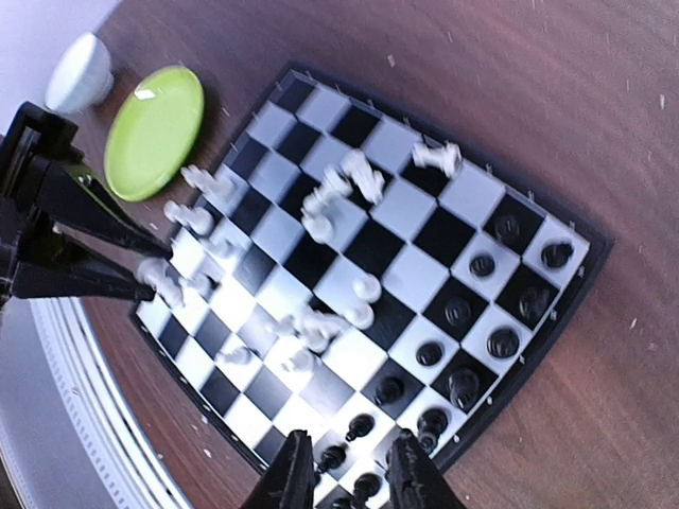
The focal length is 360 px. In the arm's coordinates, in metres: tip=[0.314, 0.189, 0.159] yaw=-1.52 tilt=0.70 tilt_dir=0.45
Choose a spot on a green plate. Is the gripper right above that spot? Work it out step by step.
Green plate: at (156, 124)
Going straight down, the gripper lands at: (414, 382)
Gap right in the image ~ -0.256 m
Gap up in the image ~ 0.246 m
Image right, in the arm's axes = (cos(yaw), sin(yaw)) = (cos(-1.52), sin(-1.52)) = (0.051, -0.999)
Image up, in the arm's axes = (-sin(yaw), cos(yaw)) = (0.999, 0.051)
Move = gap right * image right + gap up * image up = -0.256 * (0.051, -0.999) + 0.246 * (0.999, 0.051) = (0.233, 0.268) m
Goal = tip + move = (0.314, 0.189) + (0.233, 0.268) = (0.547, 0.457) m
Length of the move = sqrt(0.233**2 + 0.268**2) = 0.355 m
Lined up (within 0.02 m)? 0.355 >= 0.02, so no
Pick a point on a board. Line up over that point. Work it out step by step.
Board: at (418, 239)
Going straight down, the gripper lands at: (414, 382)
Gap right in the image ~ 0.006 m
Gap up in the image ~ 0.088 m
Image right, in the arm's axes = (cos(yaw), sin(yaw)) = (cos(-1.52), sin(-1.52)) = (0.051, -0.999)
Image up, in the arm's axes = (-sin(yaw), cos(yaw)) = (0.999, 0.051)
Move = gap right * image right + gap up * image up = 0.006 * (0.051, -0.999) + 0.088 * (0.999, 0.051) = (0.088, -0.002) m
Goal = tip + move = (0.314, 0.189) + (0.088, -0.002) = (0.402, 0.187) m
Length of the move = sqrt(0.088**2 + (-0.002)**2) = 0.088 m
Lined up before the move (within 0.02 m)? 0.088 >= 0.02, so no
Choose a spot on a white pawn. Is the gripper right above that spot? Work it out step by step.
White pawn: at (196, 220)
Going straight down, the gripper lands at: (414, 382)
Gap right in the image ~ -0.159 m
Gap up in the image ~ 0.118 m
Image right, in the arm's axes = (cos(yaw), sin(yaw)) = (cos(-1.52), sin(-1.52)) = (0.051, -0.999)
Image up, in the arm's axes = (-sin(yaw), cos(yaw)) = (0.999, 0.051)
Move = gap right * image right + gap up * image up = -0.159 * (0.051, -0.999) + 0.118 * (0.999, 0.051) = (0.110, 0.165) m
Goal = tip + move = (0.314, 0.189) + (0.110, 0.165) = (0.424, 0.354) m
Length of the move = sqrt(0.110**2 + 0.165**2) = 0.198 m
Lined up (within 0.02 m)? 0.198 >= 0.02, so no
